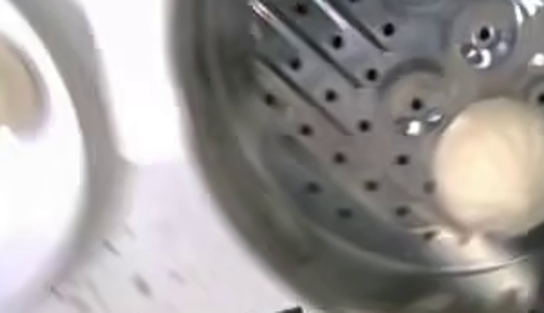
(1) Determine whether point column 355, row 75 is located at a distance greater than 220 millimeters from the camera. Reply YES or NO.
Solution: YES.
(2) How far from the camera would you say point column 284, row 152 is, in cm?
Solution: 34.4 centimeters.
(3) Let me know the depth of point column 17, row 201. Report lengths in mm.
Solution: 496 millimeters.
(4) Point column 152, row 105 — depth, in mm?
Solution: 479 millimeters.
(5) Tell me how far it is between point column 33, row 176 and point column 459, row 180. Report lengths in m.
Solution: 0.326 meters.
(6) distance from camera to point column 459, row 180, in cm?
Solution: 32.8 centimeters.
